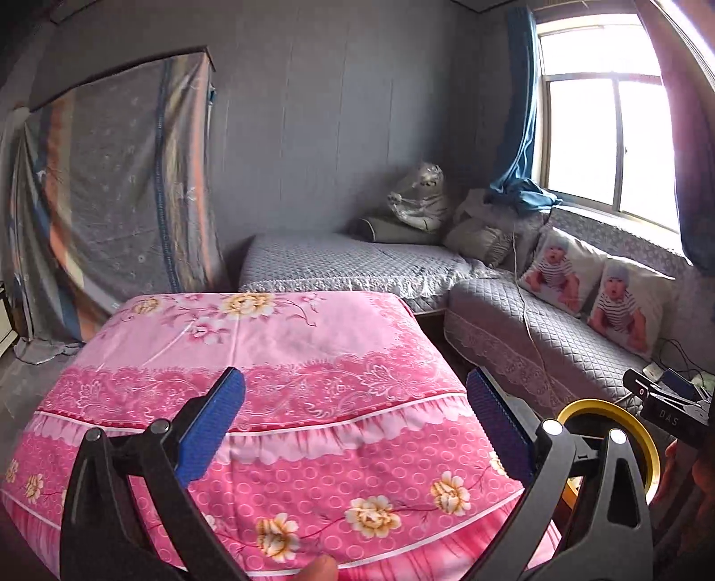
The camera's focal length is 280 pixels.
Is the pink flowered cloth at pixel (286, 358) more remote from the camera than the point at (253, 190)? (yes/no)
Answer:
No
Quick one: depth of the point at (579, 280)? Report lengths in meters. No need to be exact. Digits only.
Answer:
0.97
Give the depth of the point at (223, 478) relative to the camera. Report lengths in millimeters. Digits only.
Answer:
213
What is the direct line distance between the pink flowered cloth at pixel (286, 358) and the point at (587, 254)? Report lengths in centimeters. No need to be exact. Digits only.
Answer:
137
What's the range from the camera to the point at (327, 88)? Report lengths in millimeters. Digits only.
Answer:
1573
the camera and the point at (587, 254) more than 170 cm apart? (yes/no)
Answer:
No
